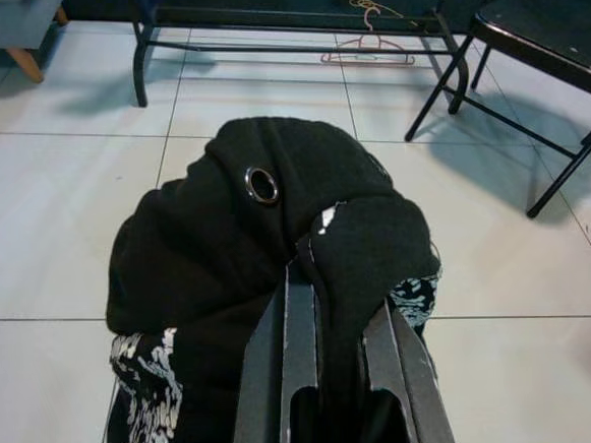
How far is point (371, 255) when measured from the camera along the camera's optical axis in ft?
0.280

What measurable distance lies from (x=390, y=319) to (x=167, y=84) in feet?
4.337

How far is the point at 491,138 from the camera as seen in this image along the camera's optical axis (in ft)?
4.046

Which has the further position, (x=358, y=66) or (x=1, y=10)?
(x=358, y=66)

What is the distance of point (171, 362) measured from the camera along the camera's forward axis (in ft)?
0.388

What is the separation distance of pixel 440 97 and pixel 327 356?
4.613ft

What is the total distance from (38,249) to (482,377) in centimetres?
96.7

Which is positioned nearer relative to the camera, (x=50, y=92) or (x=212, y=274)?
(x=212, y=274)

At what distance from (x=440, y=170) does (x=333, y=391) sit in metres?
1.146

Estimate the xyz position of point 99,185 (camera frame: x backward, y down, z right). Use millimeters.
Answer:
(-1011, -89, -480)

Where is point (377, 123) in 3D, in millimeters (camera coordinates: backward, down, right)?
(-1231, -293, 246)

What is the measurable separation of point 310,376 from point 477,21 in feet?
3.396

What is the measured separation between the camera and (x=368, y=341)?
0.075 m

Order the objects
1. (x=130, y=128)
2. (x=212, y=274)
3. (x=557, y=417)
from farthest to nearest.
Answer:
(x=130, y=128) → (x=557, y=417) → (x=212, y=274)

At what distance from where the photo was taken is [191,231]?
0.123m

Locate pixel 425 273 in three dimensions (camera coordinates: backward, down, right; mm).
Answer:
(-90, 11, 28)

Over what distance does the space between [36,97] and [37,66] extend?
95mm

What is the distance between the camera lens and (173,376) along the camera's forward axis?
119 millimetres

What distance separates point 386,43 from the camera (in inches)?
59.32

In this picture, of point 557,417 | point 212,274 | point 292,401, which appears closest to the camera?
point 292,401

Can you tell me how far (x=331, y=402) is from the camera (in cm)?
7.5

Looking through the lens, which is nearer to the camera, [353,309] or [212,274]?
[353,309]

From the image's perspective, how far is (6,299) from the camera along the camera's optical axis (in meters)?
0.837
